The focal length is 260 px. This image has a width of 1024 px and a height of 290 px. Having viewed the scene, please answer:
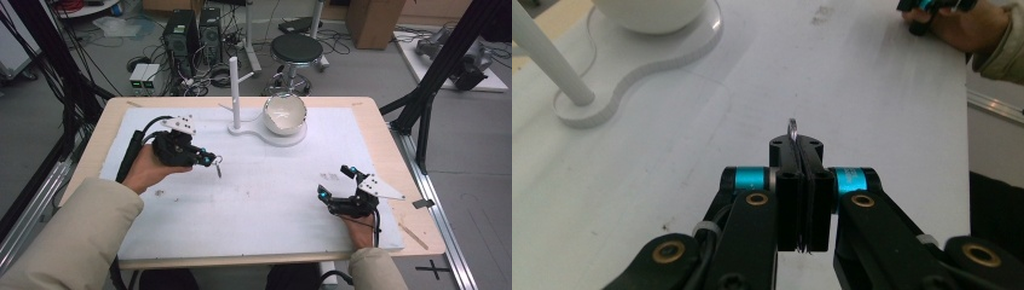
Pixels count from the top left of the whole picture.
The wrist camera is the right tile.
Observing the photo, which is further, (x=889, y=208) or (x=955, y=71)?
(x=955, y=71)

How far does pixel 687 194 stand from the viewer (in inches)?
9.38

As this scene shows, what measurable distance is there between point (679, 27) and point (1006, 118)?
1.413m

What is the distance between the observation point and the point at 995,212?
0.346 meters

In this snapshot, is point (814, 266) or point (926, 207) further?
point (926, 207)

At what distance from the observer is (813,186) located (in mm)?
80

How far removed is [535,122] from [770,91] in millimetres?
245

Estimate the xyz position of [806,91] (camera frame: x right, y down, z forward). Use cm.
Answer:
(4.5, -6.3, 30.9)

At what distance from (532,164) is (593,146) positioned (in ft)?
0.173

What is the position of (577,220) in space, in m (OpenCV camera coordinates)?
(-0.161, 0.064, 0.220)

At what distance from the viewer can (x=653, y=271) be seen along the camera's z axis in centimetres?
5.1

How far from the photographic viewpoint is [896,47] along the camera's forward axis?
1.176 feet

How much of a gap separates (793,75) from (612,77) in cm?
20.4

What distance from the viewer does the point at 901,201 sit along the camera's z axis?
25.0 cm

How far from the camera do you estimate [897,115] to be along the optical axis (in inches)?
11.85

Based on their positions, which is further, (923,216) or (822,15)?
(822,15)

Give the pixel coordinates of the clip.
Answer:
[791, 127]

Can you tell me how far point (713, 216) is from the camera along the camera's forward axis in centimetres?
7.5
